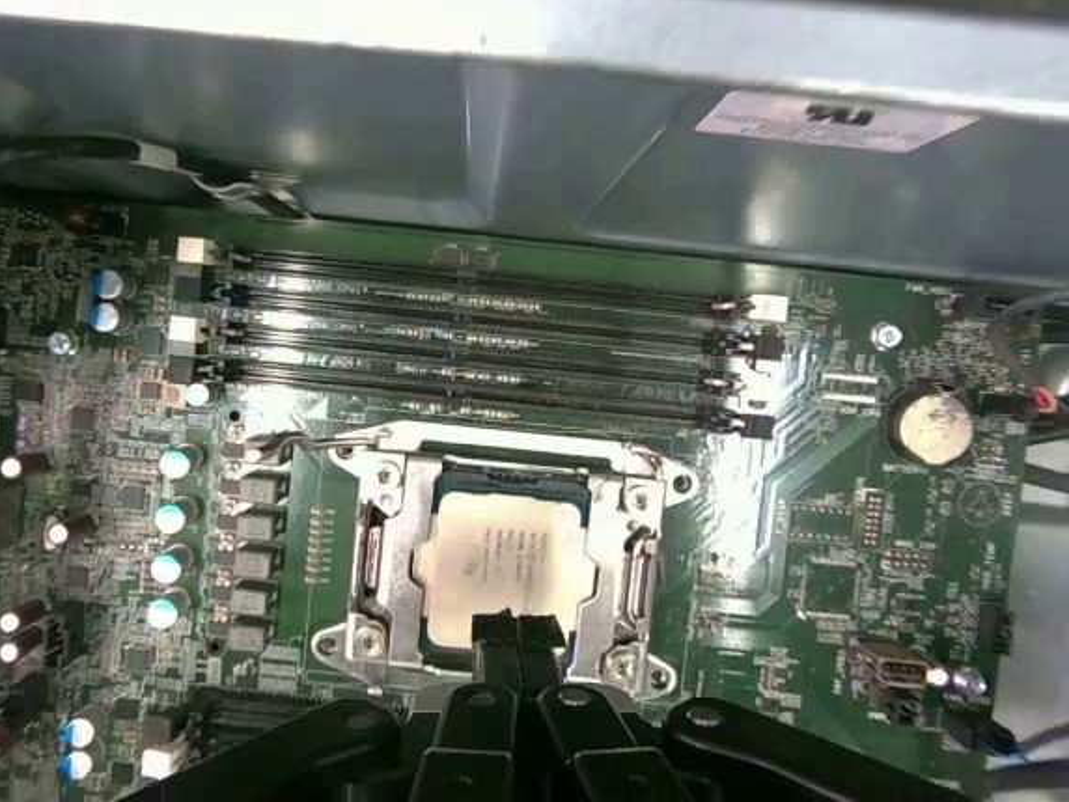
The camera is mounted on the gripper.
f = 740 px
**Question:** Does a 10 millimeters opening suffice to grasp the coin battery across its width?
(a) Yes (b) No
**Answer:** (b) No

**Question:** Range to the cpu?
(a) 299 millimeters (b) 201 millimeters
**Answer:** (b) 201 millimeters

